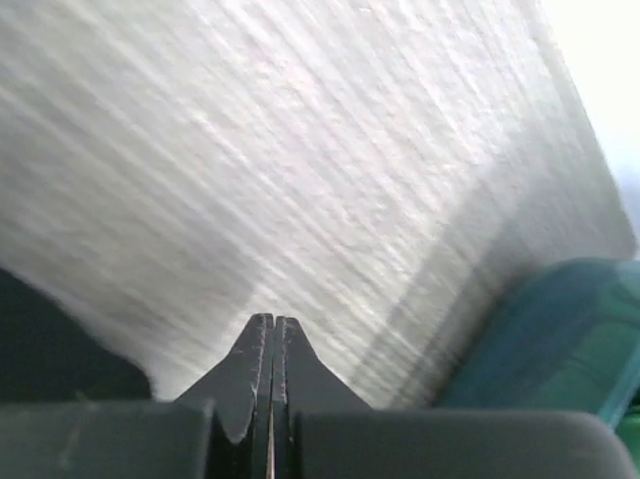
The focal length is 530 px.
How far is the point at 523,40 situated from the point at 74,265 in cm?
19.5

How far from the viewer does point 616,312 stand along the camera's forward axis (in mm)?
198

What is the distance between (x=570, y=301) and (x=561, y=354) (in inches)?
1.12

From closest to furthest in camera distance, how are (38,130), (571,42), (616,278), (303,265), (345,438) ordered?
(345,438) < (38,130) < (303,265) < (616,278) < (571,42)

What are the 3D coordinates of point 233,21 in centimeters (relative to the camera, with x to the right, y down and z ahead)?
(-2.4, -5.9, 14.5)

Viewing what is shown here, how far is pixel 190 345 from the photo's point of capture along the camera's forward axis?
0.158 meters

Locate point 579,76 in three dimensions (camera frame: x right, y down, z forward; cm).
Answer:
(11.8, -7.4, 25.3)

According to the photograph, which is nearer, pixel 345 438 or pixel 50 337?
pixel 345 438

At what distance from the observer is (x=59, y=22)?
0.119 meters

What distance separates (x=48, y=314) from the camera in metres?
0.127

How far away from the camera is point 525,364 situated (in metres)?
0.211

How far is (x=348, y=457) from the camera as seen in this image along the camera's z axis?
0.106 ft

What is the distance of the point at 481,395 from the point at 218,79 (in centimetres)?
15.7

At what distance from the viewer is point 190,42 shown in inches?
5.48

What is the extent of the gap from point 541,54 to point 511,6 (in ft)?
0.098

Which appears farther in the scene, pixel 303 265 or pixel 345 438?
pixel 303 265

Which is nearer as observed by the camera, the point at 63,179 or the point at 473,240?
the point at 63,179

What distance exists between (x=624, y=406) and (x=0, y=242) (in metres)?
0.181

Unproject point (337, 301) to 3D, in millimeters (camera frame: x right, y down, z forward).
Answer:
(6, 23, 192)

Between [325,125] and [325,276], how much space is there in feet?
0.167

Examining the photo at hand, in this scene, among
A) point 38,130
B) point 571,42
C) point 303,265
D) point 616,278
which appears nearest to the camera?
point 38,130

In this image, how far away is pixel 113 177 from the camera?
0.438 ft

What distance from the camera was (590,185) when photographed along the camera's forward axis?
28.7cm
